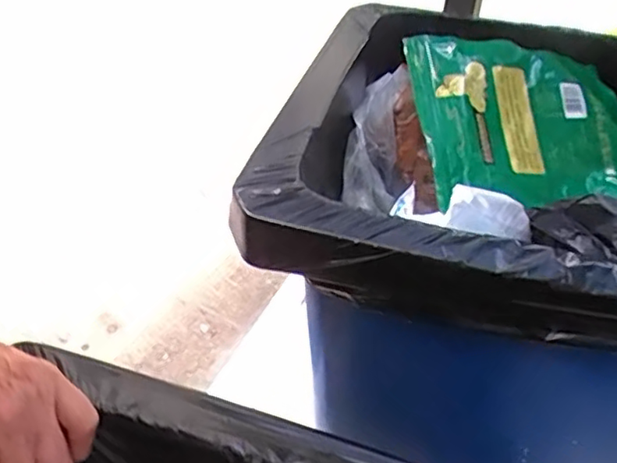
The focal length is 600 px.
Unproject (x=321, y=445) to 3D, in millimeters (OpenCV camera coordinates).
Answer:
(7, 112, 313)

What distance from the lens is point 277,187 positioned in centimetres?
48.5

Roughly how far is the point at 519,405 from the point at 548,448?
5.1 cm

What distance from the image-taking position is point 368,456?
1.013 ft

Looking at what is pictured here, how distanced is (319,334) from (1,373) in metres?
0.399

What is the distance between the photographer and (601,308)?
41.3cm

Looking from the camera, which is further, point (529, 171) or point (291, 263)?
point (529, 171)

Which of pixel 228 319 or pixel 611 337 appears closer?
pixel 611 337

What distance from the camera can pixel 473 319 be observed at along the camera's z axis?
0.465 meters

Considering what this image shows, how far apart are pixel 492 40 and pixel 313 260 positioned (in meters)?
0.356

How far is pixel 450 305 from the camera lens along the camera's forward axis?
0.458 meters

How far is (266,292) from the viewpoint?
182.3 cm

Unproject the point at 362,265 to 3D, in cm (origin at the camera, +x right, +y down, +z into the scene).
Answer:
(4.2, 2.6, 46.5)

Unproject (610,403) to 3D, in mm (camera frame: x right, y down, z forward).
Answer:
(275, 157, 537)

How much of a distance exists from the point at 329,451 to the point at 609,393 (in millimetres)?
343

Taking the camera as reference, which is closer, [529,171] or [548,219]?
[548,219]

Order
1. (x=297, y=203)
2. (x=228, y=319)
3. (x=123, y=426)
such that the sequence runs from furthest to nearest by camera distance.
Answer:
(x=228, y=319)
(x=297, y=203)
(x=123, y=426)

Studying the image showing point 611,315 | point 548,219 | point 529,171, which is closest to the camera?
point 611,315

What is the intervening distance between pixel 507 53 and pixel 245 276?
1.319 m

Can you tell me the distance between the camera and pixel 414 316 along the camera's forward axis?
18.93 inches

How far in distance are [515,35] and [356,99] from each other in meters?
0.197

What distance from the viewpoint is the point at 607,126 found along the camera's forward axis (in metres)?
0.658

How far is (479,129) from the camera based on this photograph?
0.625 m
